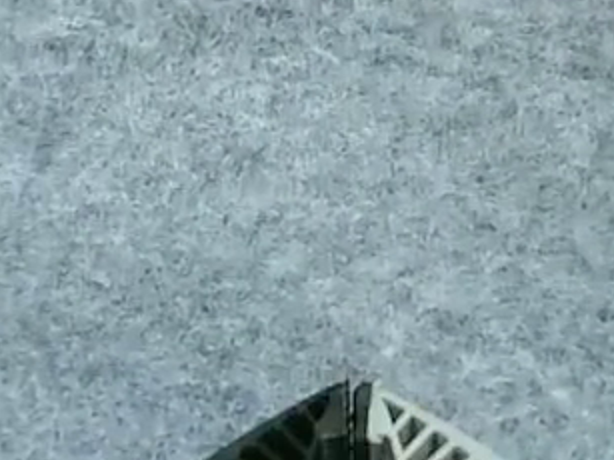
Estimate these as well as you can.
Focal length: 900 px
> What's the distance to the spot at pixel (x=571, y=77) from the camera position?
151 mm or so.
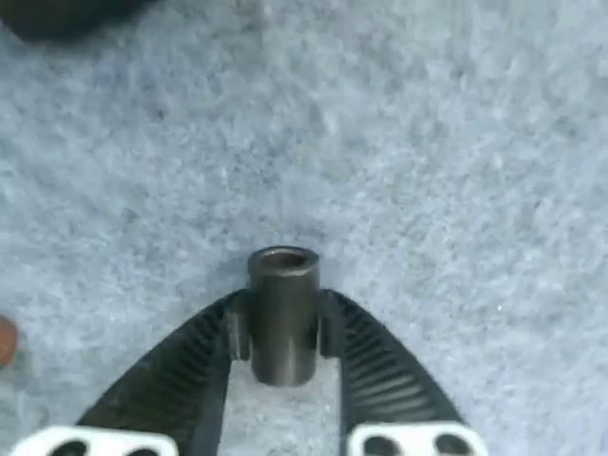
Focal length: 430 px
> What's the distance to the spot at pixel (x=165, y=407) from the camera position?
83 mm or so.
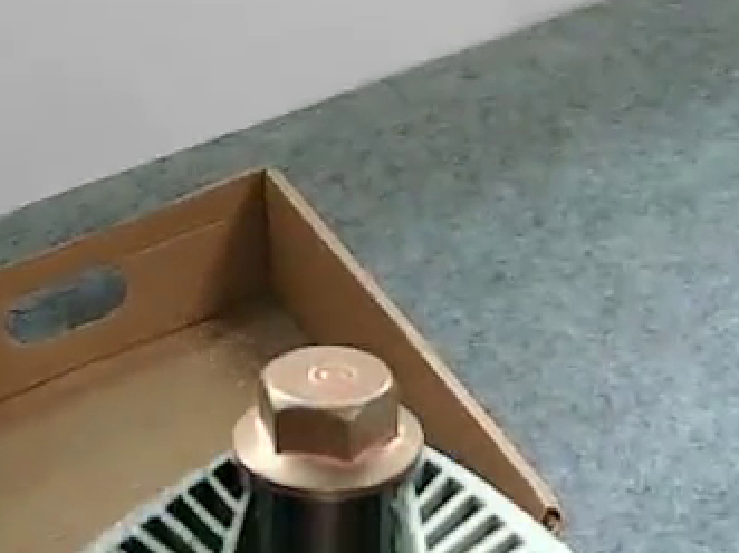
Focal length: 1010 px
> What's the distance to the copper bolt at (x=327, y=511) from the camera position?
110 mm or so.
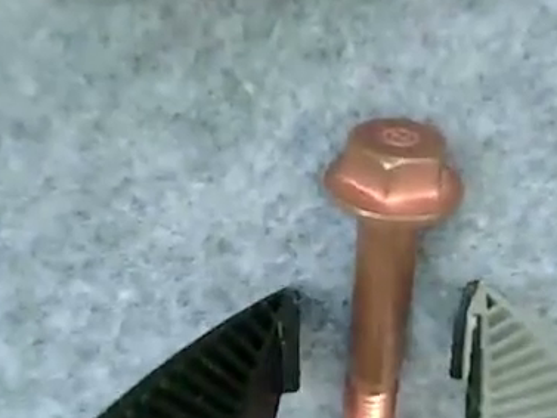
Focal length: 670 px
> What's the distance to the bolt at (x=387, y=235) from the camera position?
104 mm or so.
